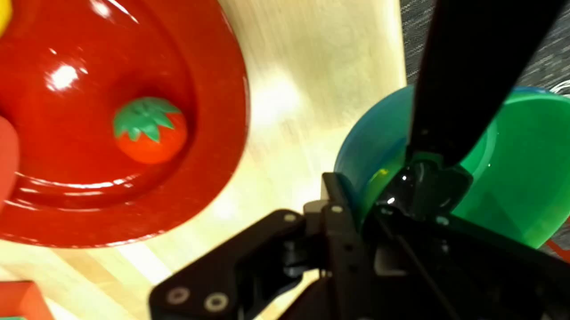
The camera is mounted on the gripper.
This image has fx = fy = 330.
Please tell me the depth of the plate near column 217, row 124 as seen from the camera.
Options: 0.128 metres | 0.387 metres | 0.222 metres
0.222 metres
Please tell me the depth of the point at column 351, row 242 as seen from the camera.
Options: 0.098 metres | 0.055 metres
0.098 metres
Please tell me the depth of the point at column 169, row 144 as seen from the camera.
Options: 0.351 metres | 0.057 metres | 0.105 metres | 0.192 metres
0.192 metres
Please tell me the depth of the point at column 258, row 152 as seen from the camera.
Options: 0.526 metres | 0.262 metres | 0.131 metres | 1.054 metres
0.262 metres
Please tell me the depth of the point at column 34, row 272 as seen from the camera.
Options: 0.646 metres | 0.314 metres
0.314 metres
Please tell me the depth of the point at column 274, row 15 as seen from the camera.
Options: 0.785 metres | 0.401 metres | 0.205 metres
0.205 metres
